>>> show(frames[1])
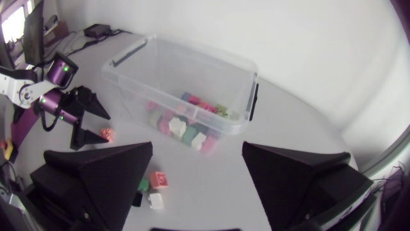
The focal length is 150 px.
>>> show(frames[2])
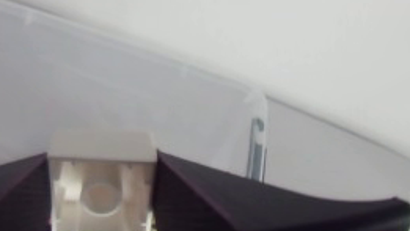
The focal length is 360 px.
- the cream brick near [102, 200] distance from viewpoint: 4 inches.
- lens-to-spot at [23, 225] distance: 3 inches.
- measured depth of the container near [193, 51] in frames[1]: 13 inches.
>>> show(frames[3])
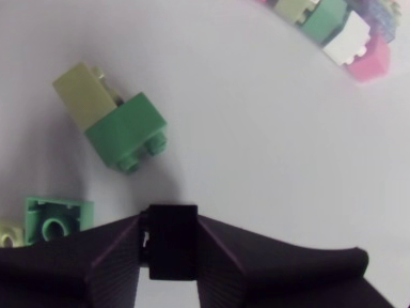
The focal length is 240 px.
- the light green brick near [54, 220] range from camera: 4 inches.
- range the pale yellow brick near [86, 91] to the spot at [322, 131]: 6 inches.
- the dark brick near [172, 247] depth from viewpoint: 3 inches.
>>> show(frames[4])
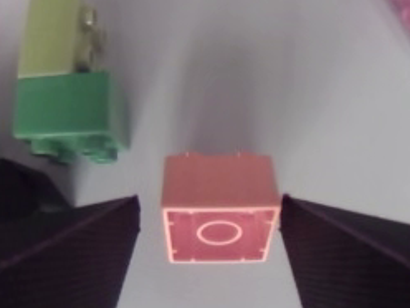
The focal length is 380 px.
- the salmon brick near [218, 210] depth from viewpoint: 4 inches.
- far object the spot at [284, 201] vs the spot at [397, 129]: The spot at [397, 129].
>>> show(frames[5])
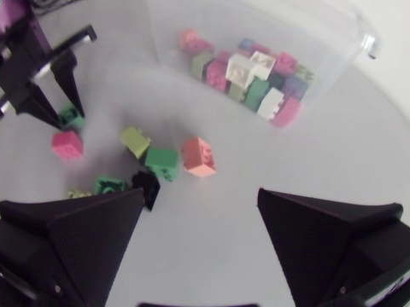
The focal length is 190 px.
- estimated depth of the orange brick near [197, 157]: 7 inches.
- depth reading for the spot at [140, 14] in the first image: 24 inches.
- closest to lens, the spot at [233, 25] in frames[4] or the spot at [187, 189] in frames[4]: The spot at [187, 189] in frames[4].
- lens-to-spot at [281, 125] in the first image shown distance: 16 inches.
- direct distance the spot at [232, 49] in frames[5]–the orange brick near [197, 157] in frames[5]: 5 inches.
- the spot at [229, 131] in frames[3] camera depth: 5 inches.
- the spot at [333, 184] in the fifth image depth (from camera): 9 inches.
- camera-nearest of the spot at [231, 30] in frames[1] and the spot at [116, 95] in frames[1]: The spot at [116, 95] in frames[1].
